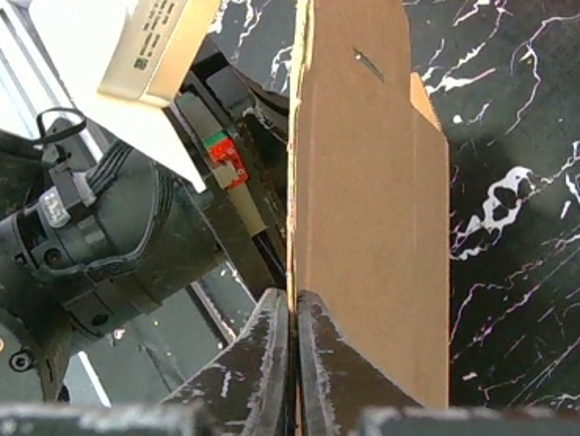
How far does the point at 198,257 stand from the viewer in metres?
0.230

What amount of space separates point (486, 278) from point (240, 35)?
11.34 inches

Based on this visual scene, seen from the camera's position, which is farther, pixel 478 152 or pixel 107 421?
pixel 478 152

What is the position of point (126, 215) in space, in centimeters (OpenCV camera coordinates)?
(-5.8, -0.1, 22.0)

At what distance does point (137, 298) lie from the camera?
9.06 inches

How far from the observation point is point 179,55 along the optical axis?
0.576 feet

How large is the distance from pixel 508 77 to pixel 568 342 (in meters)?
0.167

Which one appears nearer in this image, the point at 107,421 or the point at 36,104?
the point at 107,421

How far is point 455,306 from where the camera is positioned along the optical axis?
1.248 feet

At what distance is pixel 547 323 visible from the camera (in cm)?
35.0

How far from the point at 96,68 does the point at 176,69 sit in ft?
0.080

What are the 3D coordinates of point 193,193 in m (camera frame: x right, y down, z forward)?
(-0.031, -0.008, 0.200)

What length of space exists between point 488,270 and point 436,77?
0.444 feet

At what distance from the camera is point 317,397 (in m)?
0.083

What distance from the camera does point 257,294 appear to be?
0.238 meters

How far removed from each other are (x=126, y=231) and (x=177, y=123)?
4.8 centimetres

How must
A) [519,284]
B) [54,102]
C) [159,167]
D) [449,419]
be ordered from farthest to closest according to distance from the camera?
[54,102], [519,284], [159,167], [449,419]

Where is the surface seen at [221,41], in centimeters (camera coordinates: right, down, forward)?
(-5.8, -15.0, 52.8)

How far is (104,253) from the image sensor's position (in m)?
0.221

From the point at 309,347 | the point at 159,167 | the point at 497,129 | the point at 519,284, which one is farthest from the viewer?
the point at 497,129

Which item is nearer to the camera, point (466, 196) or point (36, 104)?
point (466, 196)

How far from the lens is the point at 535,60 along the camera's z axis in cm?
38.1

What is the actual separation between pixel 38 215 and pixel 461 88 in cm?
28.5
